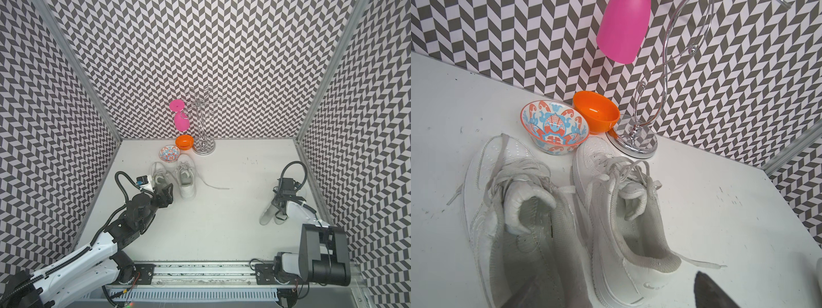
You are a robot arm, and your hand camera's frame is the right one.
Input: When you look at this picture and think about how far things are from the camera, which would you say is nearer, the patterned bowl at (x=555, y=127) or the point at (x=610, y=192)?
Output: The point at (x=610, y=192).
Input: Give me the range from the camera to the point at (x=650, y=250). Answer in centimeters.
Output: 23.5 cm.
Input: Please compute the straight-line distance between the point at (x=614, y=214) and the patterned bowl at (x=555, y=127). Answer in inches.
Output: 10.4 in.
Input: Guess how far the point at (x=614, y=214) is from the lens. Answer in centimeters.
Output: 20.7 cm.
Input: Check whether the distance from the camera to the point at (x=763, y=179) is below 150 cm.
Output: Yes.
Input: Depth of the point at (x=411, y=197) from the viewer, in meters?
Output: 0.229 m.
